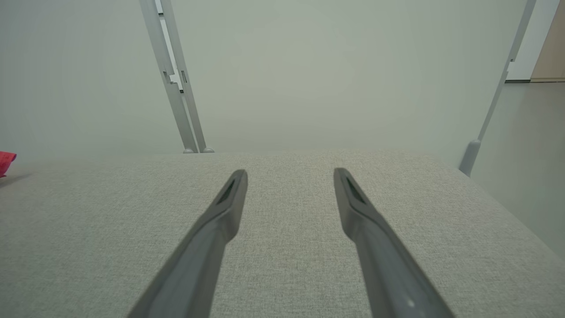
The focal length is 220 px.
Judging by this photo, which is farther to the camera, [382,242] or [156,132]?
[156,132]

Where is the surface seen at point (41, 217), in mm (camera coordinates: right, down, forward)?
(-347, 86, 297)

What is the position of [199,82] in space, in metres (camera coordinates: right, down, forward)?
(-0.255, -0.236, 0.673)

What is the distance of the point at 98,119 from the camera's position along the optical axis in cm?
73.6

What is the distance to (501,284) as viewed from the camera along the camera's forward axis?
197 mm

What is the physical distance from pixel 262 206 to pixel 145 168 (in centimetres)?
26.7

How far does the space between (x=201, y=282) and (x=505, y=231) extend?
0.360 meters

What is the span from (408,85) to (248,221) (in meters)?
0.659

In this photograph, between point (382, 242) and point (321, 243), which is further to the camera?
point (321, 243)

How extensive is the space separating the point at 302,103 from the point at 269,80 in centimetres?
12.7

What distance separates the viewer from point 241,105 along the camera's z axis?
706 millimetres

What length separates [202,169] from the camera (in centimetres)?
39.5

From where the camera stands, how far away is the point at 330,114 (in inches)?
28.03

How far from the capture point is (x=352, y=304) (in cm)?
18.8

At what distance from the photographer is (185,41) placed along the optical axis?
0.617m

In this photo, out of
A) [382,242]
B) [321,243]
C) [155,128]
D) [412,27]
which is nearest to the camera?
[382,242]

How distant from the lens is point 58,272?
8.70 inches

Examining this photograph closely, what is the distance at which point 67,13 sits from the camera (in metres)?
0.581

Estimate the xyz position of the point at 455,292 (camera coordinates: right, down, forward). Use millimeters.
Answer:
(162, 124, 193)

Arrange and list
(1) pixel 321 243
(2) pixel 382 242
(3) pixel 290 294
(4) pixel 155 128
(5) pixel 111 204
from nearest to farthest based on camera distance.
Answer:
(2) pixel 382 242 → (3) pixel 290 294 → (1) pixel 321 243 → (5) pixel 111 204 → (4) pixel 155 128

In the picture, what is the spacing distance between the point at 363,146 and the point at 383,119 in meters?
0.111

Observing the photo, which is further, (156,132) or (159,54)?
(156,132)

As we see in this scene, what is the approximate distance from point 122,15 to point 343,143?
769mm
